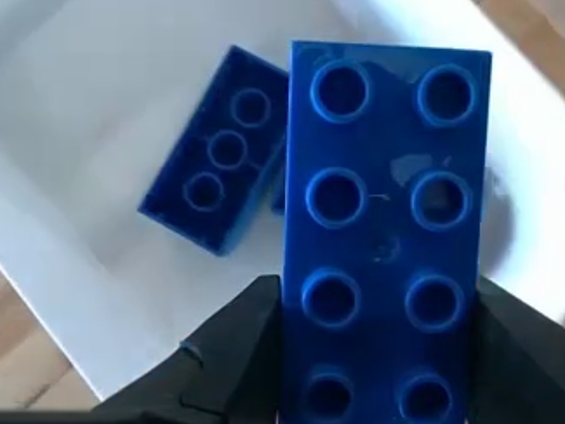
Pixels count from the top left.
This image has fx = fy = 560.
What's the distance to the blue block at (x=386, y=219) from the camera position?
I'd estimate 8.9cm.
the depth at the point at (x=91, y=282)?
Looks like 20.9cm.
From this vantage point, how far off is the point at (x=39, y=237)?
It's about 19.7cm away.
Which object lies further away from the lens, the point at (x=470, y=298) or the point at (x=157, y=331)?
That's the point at (x=157, y=331).
Does the point at (x=237, y=362) lie beyond 4cm of the camera? Reply YES or NO.
YES
Do you think the point at (x=393, y=265) or the point at (x=157, y=63) is closer to the camera?
That would be the point at (x=393, y=265).
